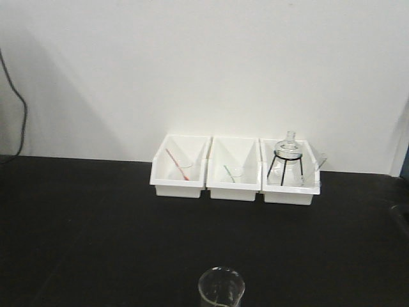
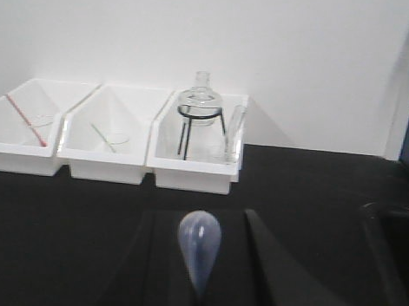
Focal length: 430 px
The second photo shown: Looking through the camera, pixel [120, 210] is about 70.0 centimetres away.
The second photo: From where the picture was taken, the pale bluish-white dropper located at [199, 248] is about 10.0 centimetres away.
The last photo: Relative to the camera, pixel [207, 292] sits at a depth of 8.8 centimetres.
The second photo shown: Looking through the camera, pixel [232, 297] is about 8.7 centimetres away.
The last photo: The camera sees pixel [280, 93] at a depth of 87.4 centimetres.
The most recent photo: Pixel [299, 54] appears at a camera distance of 83.1 centimetres.
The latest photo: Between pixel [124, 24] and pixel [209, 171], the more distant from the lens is pixel [124, 24].
